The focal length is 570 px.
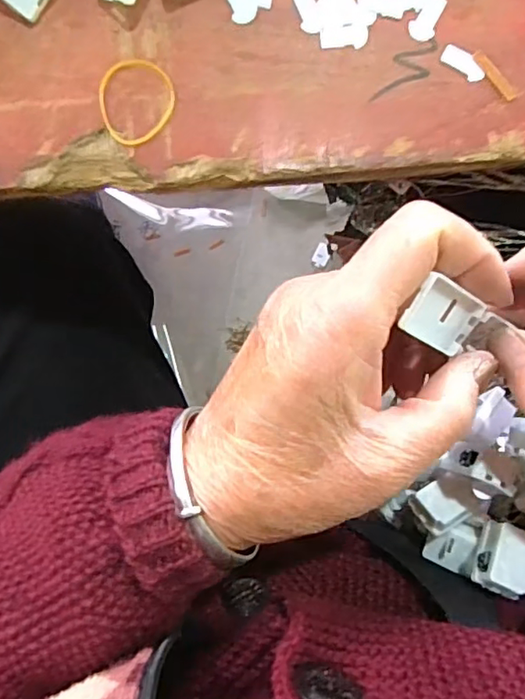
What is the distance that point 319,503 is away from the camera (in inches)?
6.64

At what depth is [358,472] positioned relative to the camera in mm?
167

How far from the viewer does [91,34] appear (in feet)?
0.73

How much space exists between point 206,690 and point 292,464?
92 mm

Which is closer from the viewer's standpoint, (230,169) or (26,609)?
(26,609)

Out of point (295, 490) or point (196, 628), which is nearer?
point (295, 490)

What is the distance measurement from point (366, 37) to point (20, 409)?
0.758 feet

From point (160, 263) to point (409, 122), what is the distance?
58.9 centimetres

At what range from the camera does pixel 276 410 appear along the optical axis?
6.54 inches

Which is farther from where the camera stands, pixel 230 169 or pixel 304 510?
pixel 230 169

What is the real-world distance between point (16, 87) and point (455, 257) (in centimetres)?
17.6

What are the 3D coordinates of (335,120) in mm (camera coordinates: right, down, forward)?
(27, -85, 220)

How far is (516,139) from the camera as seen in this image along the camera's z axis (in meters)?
0.22

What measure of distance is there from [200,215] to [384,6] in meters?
0.56

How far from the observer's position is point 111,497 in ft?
0.59

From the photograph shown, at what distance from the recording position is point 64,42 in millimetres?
223

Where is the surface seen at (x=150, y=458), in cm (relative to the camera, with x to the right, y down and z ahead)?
(-3.7, 3.6, 18.3)

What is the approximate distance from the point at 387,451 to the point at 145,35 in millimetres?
179

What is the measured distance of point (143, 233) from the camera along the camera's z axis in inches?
30.00

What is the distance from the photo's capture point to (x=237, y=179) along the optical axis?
0.723ft

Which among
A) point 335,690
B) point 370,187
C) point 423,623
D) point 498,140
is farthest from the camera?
point 370,187

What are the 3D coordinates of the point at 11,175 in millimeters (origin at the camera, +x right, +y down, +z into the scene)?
(-95, -65, 217)

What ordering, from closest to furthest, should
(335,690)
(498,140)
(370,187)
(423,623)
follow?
1. (335,690)
2. (423,623)
3. (498,140)
4. (370,187)
